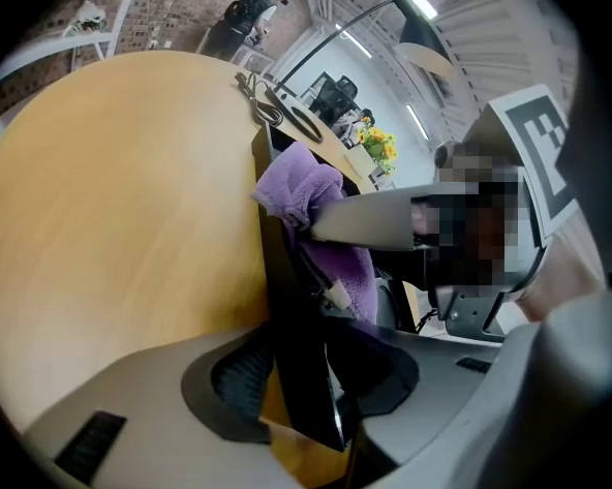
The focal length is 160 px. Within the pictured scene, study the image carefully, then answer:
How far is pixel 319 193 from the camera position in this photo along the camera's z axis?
104mm

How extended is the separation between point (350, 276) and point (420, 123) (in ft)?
18.377

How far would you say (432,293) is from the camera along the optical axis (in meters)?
0.088

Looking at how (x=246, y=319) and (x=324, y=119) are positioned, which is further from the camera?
(x=324, y=119)

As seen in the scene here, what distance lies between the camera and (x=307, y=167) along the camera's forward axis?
0.110 metres

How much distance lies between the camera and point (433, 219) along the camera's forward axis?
6.5cm

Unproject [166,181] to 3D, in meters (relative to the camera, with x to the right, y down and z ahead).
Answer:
(-0.109, -0.049, 0.093)

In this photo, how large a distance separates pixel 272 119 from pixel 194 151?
0.183m

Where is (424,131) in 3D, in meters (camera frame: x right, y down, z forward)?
(3.455, -3.235, 3.314)

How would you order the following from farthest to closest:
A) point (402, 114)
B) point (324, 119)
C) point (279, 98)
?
point (402, 114)
point (324, 119)
point (279, 98)

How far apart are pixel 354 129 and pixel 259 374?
2.805m

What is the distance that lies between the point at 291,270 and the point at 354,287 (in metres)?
0.046

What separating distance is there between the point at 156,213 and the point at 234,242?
6.1 cm

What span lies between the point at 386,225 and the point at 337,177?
58 mm

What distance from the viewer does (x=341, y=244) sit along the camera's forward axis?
10.8 cm

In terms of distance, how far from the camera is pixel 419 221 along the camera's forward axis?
0.068 meters

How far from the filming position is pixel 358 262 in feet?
0.359

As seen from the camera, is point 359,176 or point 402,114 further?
point 402,114

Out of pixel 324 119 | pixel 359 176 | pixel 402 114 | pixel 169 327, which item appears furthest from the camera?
pixel 402 114

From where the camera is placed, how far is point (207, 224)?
4.18 inches

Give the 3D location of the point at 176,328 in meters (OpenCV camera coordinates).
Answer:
(-0.073, 0.048, 0.068)

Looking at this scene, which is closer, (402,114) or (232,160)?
(232,160)

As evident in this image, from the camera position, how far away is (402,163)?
4.131 m
